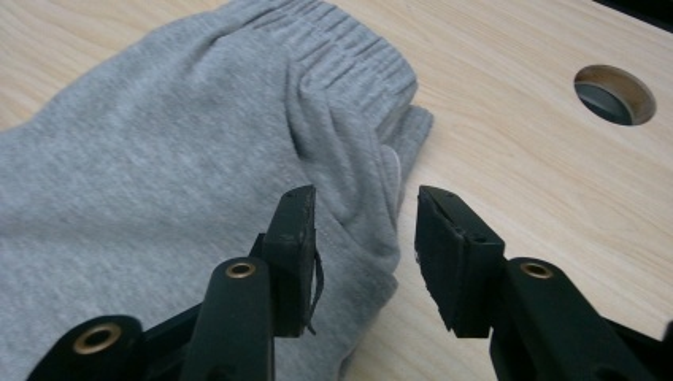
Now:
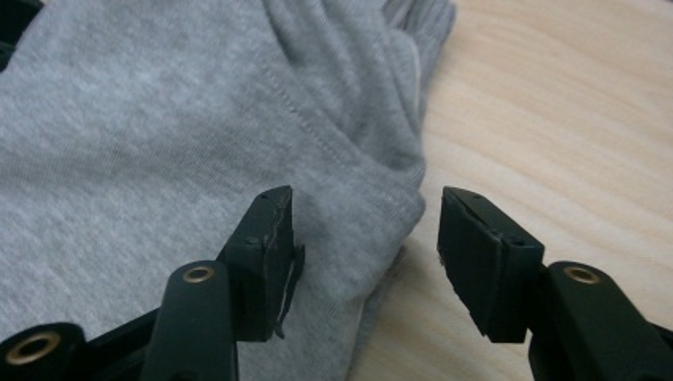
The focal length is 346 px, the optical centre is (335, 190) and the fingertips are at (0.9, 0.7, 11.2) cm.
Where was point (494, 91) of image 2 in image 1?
[460, 182]
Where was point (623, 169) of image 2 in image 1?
[553, 256]
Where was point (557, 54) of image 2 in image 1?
[513, 155]
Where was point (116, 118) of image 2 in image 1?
[164, 195]
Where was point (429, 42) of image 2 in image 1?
[410, 144]
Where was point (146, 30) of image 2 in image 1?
[192, 123]
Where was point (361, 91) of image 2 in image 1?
[356, 191]
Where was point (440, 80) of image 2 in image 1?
[418, 169]
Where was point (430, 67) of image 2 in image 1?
[410, 164]
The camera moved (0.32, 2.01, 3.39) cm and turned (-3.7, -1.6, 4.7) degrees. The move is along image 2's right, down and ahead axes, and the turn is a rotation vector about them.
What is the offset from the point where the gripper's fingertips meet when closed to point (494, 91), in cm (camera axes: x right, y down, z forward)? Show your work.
In image 1: (460, 182)
Lens distortion: small
Without the rotation = (460, 182) rotated by (3.7, 1.6, -4.7) degrees = (470, 149)
Disparity in y = 149 - 91 = 58 px
Pixels from centre = 149 - 190 = -41 px
Depth = (focal length · move down - pixels from centre · move ahead) / disparity = (346 · 2.01 - (-41) · 3.39) / 58 = (695.46 - (-138.99)) / 58 = 834.45 / 58 = 14.4 cm
Right of the camera = (x - centre x) · depth / focal length = (494 - 335) · 14.4 / 346 = 6.6 cm
Down from the camera = (y - centre y) · depth / focal length = (91 - 190) · 14.4 / 346 = -4.1 cm
Offset = (right, down, depth) - fingertips = (6.6, -4.1, 14.4) - (0.9, 0.7, 11.2) = (5.7, -4.8, 3.2) cm
Would the fingertips close on that exact spot? no
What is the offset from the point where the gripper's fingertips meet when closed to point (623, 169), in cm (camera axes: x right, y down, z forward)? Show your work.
In image 1: (553, 256)
Lens distortion: small
Without the rotation = (553, 256) rotated by (3.7, 1.6, -4.7) degrees = (569, 216)
Disparity in x = 569 - 623 = -54 px
Pixels from centre = 569 - 335 = 234 px
Depth = (focal length · move right - pixels from centre · move ahead) / disparity = (346 · 0.32 - 234 · 3.39) / (-54) = (110.72 - 793.26) / (-54) = -682.54 / (-54) = 12.6 cm
Right of the camera = (x - centre x) · depth / focal length = (623 - 335) · 12.6 / 346 = 10.5 cm
Down from the camera = (y - centre y) · depth / focal length = (169 - 190) · 12.6 / 346 = -0.8 cm
Offset = (right, down, depth) - fingertips = (10.5, -0.8, 12.6) - (0.9, 0.7, 11.2) = (9.6, -1.5, 1.4) cm
Would the fingertips close on that exact spot? no
